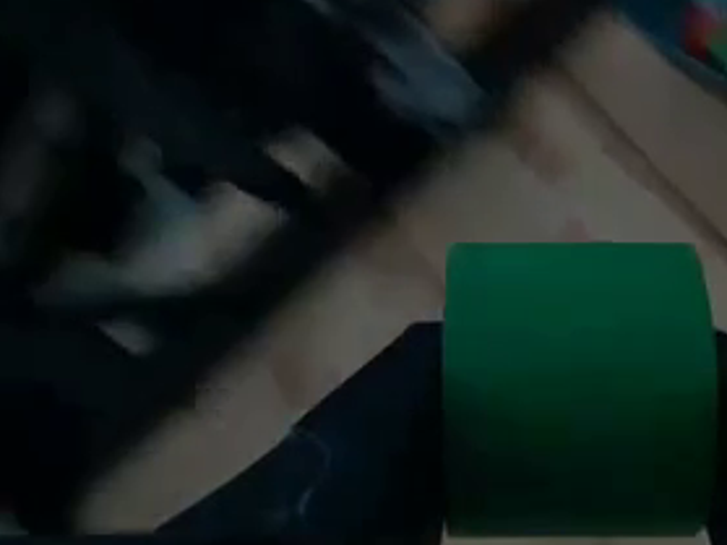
(1) Quick one: the point at (592, 405) nearer the lens than the point at (423, 196)? (Y/N)
Solution: Y.
(2) Estimate the camera's range to the green block at (582, 389). In mm, please.
Solution: 86 millimeters.
(3) Which of the point at (178, 332) or the point at (569, 162) is the shorter distance from the camera?
Solution: The point at (569, 162).
(4) How much distance lies between the point at (655, 277) and the green block at (582, 389), point to point? In mm, please.
Solution: 16 millimeters.
(5) The point at (655, 277) or the point at (551, 92): which one is farther away from the camera?
Solution: The point at (551, 92).
(6) What is the distance between the camera and the point at (650, 439)? In mm, please.
Solution: 86 millimeters.
(7) Based on this photo, what's the distance between the point at (551, 92) and the point at (650, 439)? In mm, please.
Solution: 530 millimeters.
(8) Next, the distance between the point at (178, 332) and the point at (569, 162). In mm, please.
Solution: 332 millimeters.
